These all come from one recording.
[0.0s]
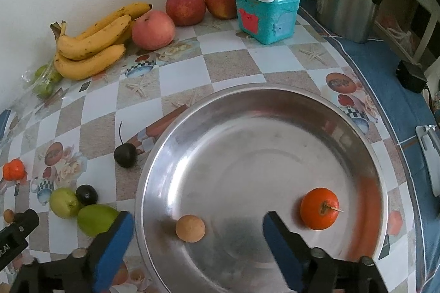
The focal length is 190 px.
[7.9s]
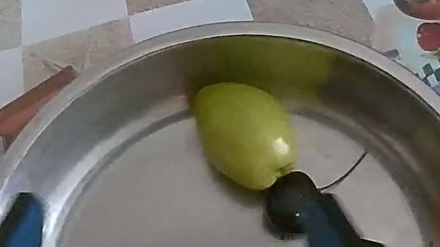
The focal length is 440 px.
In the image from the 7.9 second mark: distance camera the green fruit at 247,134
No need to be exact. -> 7 in
